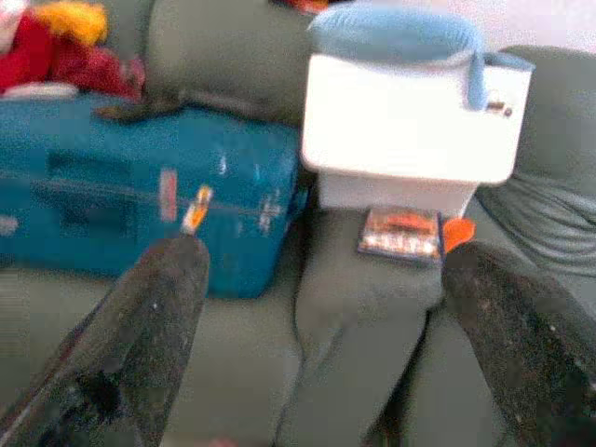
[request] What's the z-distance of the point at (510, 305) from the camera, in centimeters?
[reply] 7.3 centimeters.
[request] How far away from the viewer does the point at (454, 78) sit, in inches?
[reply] 25.0 inches.
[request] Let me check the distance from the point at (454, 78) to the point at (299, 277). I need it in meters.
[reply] 0.438 meters.
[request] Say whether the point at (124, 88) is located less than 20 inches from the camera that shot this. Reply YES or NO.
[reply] NO.
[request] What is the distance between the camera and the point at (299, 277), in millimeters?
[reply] 699 millimeters.
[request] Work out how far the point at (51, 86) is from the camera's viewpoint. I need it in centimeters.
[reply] 80.6 centimeters.
